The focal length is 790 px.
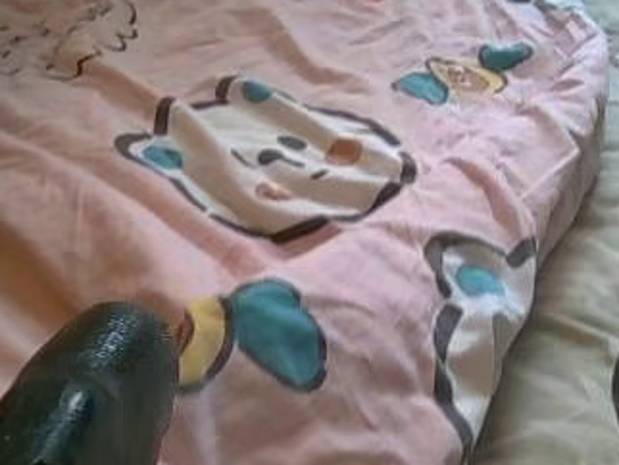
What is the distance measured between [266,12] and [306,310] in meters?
0.491

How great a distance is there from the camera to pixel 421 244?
0.387 m

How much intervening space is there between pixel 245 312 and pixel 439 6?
58.6 centimetres

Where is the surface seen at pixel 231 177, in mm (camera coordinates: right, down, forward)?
(-51, -34, 520)

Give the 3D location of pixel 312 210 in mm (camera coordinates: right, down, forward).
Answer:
(2, -13, 496)

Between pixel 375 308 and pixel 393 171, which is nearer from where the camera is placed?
pixel 375 308

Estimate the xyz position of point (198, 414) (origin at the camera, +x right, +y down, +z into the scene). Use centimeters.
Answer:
(-3.6, 5.9, 25.1)

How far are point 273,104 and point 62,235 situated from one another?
9.03 inches

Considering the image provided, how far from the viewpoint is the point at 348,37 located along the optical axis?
71.7 centimetres

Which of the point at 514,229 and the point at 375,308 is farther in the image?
the point at 514,229

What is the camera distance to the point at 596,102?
0.548 meters

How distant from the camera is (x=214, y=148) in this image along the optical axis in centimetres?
54.5

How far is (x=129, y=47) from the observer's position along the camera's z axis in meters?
0.664

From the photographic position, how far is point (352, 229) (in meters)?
0.386

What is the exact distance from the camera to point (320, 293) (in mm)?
314

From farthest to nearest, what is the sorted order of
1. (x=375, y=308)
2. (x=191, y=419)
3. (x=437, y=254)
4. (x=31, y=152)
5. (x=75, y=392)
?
(x=31, y=152) → (x=437, y=254) → (x=375, y=308) → (x=191, y=419) → (x=75, y=392)

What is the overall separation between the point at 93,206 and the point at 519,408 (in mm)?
258

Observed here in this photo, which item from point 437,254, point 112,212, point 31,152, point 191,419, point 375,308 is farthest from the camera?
point 31,152

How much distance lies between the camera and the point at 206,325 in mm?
274

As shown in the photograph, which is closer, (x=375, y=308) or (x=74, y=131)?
(x=375, y=308)

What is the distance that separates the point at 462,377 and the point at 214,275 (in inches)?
5.75

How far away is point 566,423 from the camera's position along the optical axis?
0.387m

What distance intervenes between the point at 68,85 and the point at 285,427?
0.414 meters
